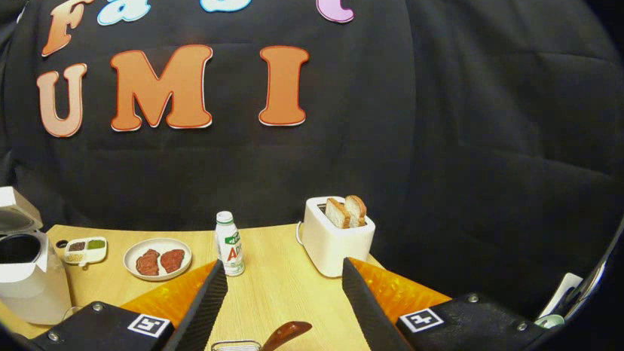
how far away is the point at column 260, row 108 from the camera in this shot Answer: About 726mm from the camera.
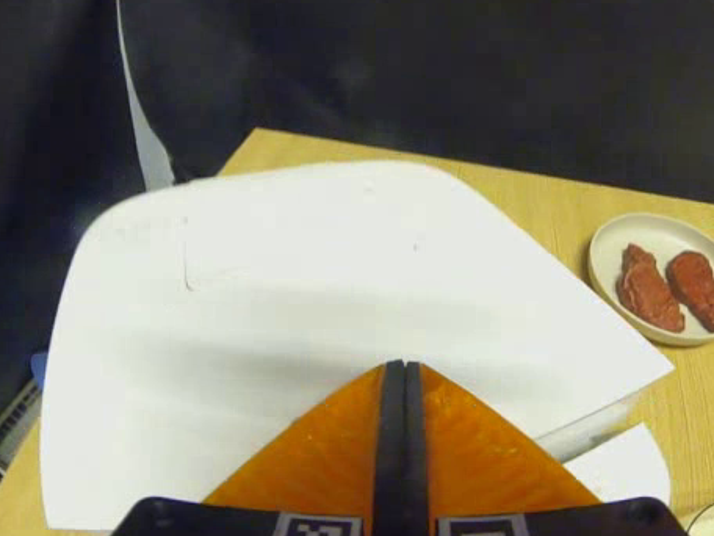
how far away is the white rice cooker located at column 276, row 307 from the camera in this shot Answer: About 208mm from the camera.
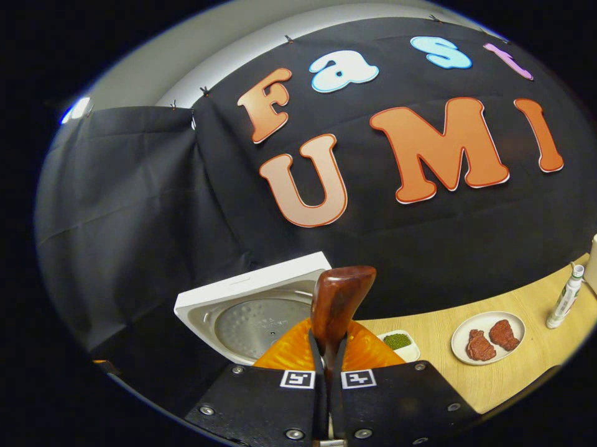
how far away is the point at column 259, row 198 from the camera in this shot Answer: About 745mm from the camera.
